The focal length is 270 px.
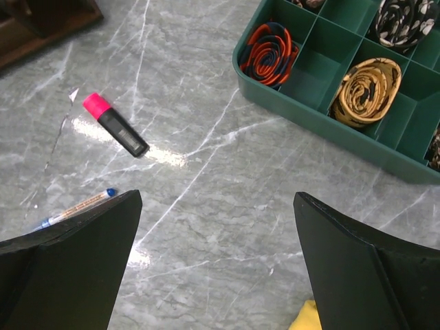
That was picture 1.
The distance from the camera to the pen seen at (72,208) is 361 millimeters.
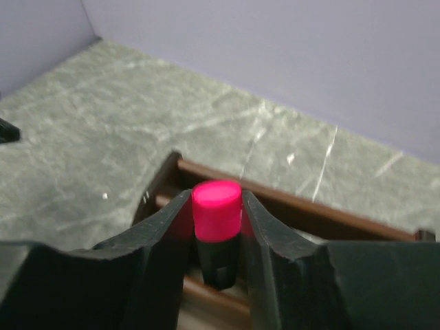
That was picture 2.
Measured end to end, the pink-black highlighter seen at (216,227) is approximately 62 millimeters.
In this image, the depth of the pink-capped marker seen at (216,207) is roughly 129 millimeters.
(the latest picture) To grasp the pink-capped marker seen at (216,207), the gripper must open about 23 millimeters.
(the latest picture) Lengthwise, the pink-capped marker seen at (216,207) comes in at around 62 millimeters.
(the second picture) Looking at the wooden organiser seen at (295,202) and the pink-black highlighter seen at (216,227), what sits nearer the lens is the pink-black highlighter.
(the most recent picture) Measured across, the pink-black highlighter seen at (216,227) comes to 23 millimeters.
